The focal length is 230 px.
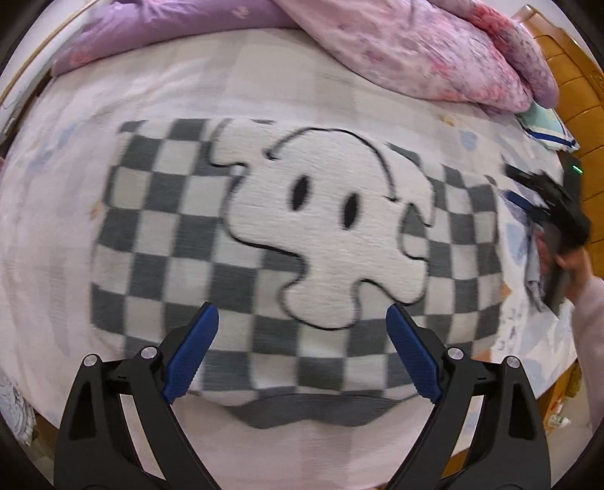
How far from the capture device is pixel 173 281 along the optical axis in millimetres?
225

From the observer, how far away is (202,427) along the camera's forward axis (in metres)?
0.215

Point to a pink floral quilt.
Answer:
(426,49)

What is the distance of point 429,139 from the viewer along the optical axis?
359 millimetres

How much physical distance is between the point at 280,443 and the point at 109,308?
10.96 inches

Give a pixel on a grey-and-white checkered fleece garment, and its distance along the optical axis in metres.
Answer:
(181,241), 0.235 metres

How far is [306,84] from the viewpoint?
1.108 feet

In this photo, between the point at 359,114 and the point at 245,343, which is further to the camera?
the point at 359,114

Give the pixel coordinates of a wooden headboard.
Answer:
[581,87]

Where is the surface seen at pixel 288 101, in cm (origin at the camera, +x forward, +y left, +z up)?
(32.6, 2.3, 23.5)

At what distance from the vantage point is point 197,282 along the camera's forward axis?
230mm

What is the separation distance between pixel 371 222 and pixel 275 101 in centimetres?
24.8

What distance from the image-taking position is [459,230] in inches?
11.63

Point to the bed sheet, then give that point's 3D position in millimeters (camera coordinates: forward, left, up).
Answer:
[264,83], at (327, 67, 281)

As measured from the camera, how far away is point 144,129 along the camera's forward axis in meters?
0.248

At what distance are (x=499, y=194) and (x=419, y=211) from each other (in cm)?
17.7

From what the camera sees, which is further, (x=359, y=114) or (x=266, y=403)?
(x=359, y=114)

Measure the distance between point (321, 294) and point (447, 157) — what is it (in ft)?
1.171

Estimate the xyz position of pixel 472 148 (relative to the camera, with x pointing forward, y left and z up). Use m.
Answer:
(0.379, -0.379, 0.215)

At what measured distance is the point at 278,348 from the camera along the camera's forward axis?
0.234m
